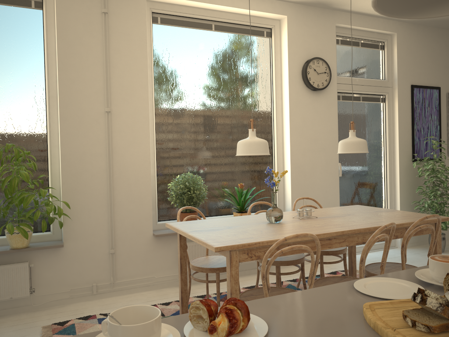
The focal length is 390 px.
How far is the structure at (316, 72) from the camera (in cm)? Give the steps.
Endpoints: (316, 57), (316, 90)
Physical span ≈ 37.5 cm
Apparent span = 90 − 57 = 33 px
Distance = focal length × physical span ÷ apparent span = 390 × 37.5 ÷ 33 = 443.2 cm
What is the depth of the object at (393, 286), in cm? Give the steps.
Endpoints: (355, 281), (423, 289)
Physical span ≈ 17.4 cm
Apparent span = √((423 − 355)² + (289 − 281)²) = 68 px
Distance = focal length × physical span ÷ apparent span = 390 × 17.4 ÷ 68 = 99.8 cm
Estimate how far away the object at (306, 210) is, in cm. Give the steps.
Endpoints: (293, 203), (317, 217)
Physical span ≈ 20.1 cm
Apparent span = √((317 − 293)² + (217 − 203)²) = 28 px
Distance = focal length × physical span ÷ apparent span = 390 × 20.1 ÷ 28 = 280.0 cm
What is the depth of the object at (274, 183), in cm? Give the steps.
Endpoints: (276, 171), (271, 223)
Physical span ≈ 35.7 cm
Apparent span = √((276 − 271)² + (223 − 171)²) = 52 px
Distance = focal length × physical span ÷ apparent span = 390 × 35.7 ÷ 52 = 267.8 cm
